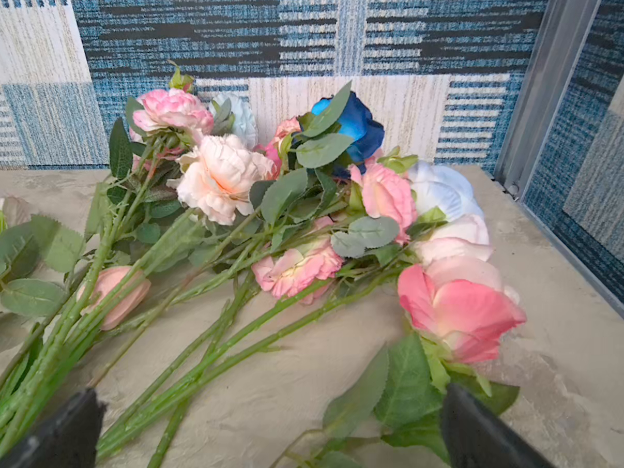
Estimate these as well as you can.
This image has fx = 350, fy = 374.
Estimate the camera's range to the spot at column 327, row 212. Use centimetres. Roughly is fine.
26
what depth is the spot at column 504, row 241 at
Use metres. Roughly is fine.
0.36
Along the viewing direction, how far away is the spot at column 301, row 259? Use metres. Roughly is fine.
0.26
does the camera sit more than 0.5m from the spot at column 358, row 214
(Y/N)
N
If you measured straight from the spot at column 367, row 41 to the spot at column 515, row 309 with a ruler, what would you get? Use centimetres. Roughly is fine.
33
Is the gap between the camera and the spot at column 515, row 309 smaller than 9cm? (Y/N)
N
